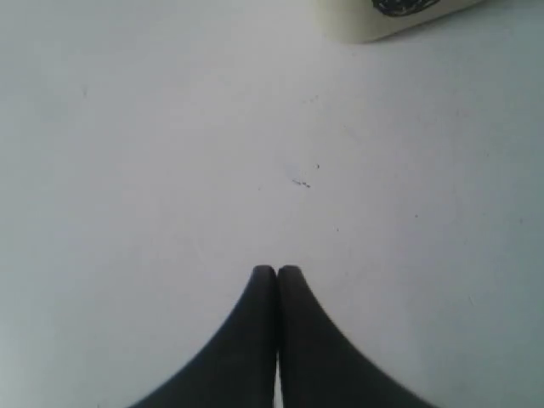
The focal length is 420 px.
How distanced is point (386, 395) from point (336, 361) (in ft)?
0.039

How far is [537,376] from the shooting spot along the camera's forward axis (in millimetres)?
187

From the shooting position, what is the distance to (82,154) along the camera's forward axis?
14.47 inches

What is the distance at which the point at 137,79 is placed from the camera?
0.401 meters

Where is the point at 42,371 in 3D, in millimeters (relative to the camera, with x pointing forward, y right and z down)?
(266, -144, 117)

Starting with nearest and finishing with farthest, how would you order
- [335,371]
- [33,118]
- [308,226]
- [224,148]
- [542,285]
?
[335,371] < [542,285] < [308,226] < [224,148] < [33,118]

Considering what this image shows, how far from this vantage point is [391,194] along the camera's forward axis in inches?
10.09

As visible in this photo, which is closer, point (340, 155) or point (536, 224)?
point (536, 224)

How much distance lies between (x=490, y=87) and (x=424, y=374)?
0.606 ft

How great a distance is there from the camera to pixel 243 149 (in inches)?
12.35

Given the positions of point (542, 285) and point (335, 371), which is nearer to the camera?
point (335, 371)

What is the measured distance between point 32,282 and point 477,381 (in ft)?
0.958

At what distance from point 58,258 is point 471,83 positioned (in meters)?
0.317

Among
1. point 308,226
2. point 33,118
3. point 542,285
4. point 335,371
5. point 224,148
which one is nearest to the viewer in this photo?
point 335,371

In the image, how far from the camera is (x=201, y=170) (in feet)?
1.036

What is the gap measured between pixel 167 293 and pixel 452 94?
228 mm

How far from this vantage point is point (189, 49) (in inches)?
15.75

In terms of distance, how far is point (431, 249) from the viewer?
0.231m

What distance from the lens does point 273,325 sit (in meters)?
0.088

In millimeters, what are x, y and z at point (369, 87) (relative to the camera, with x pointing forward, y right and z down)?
(307, 72, -71)

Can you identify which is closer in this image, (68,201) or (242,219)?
(242,219)

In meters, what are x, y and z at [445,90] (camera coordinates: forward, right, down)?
(0.285, 0.118, -0.064)

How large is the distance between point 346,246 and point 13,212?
0.925ft
